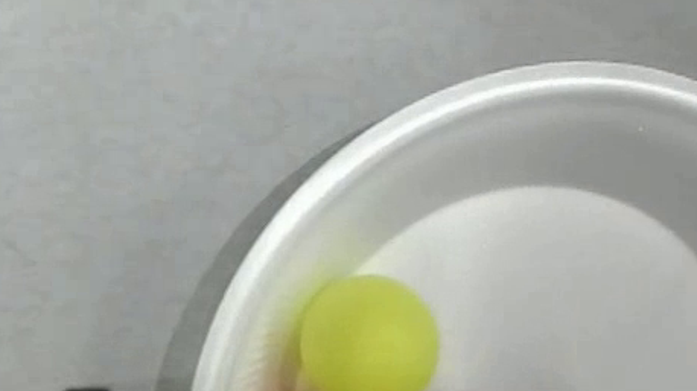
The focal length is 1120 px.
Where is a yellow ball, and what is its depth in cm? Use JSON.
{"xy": [366, 343], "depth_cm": 30.5}
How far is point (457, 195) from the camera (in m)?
0.332
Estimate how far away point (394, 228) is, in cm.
33.1
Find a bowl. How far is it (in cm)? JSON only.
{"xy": [623, 239], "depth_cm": 34.8}
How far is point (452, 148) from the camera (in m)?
0.322
